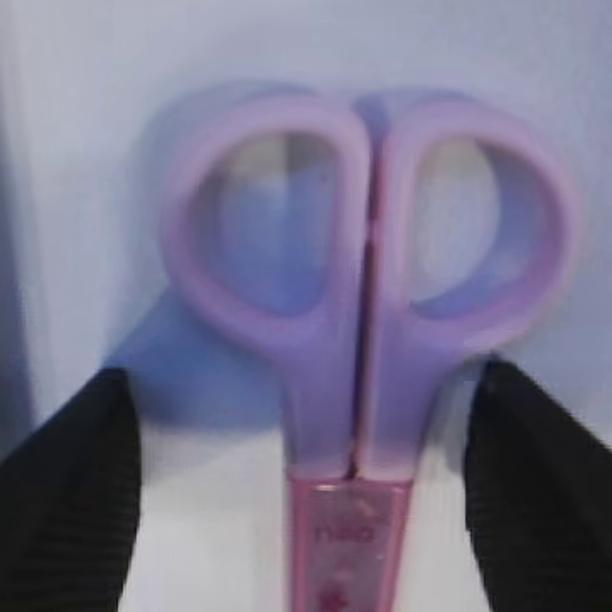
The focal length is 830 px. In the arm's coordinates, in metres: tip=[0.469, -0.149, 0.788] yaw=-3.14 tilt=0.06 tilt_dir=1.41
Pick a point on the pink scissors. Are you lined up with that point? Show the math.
Pink scissors: pixel (363, 359)
Spot straight below the gripper: (297, 388)
Offset right in the image ≈ 0.009 m
Offset up in the image ≈ 0.009 m
Image right, in the arm's axes = (cos(yaw), sin(yaw)) = (cos(-3.14), sin(-3.14)) = (-1.000, -0.002)
Image up, in the arm's axes = (-sin(yaw), cos(yaw)) = (0.002, -1.000)
Move = offset right × image right + offset up × image up = 0.009 × (-1.000, -0.002) + 0.009 × (0.002, -1.000) = (-0.009, -0.009) m
Goal = tip + move = (0.469, -0.149) + (-0.009, -0.009) = (0.460, -0.158) m
Distance to move = √((-0.009)² + (-0.009)²) = 0.013 m
Lined up (within 0.02 m)? 0.013 < 0.02, so yes
